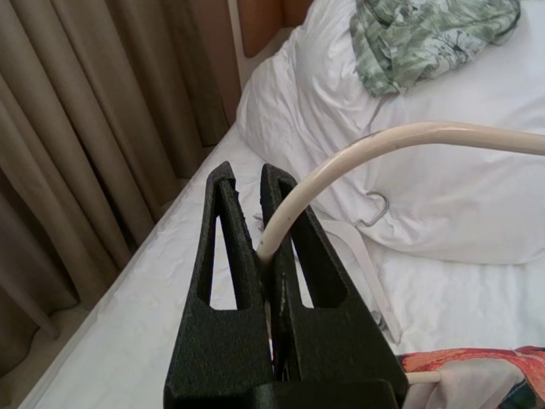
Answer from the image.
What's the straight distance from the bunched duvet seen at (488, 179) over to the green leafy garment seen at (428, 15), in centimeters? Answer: Just about 34.8 cm.
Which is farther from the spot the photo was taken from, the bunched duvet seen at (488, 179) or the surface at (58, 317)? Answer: The surface at (58, 317) is deeper.
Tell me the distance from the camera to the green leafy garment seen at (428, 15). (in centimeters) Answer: Approximately 88.5 cm.
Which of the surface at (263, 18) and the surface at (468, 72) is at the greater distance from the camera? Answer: The surface at (263, 18) is the more distant one.
